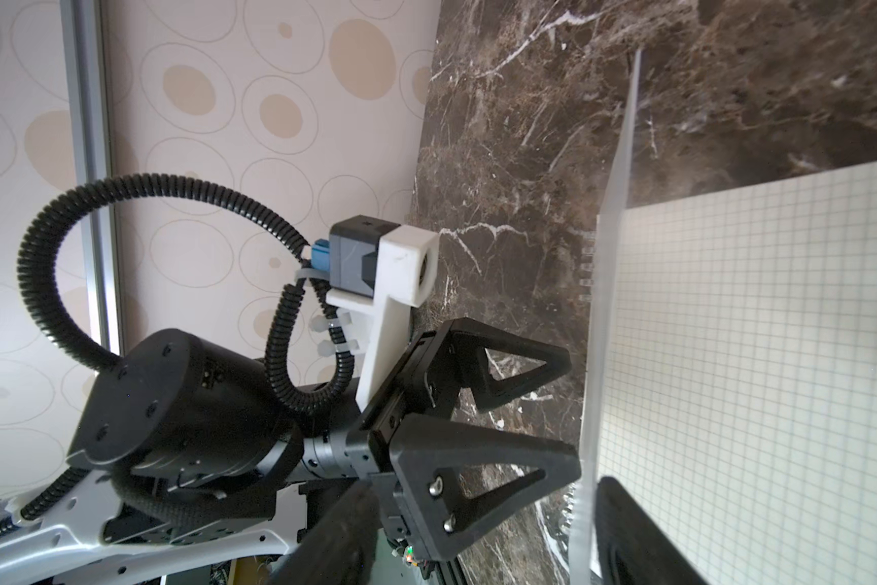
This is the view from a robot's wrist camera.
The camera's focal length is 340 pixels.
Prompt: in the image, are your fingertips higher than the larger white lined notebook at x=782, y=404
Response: No.

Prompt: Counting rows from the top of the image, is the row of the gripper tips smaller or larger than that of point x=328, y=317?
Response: The row number is larger for the gripper tips.

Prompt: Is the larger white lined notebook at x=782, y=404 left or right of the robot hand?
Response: right

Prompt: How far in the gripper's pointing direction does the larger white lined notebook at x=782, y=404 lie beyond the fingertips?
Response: 47 millimeters more.

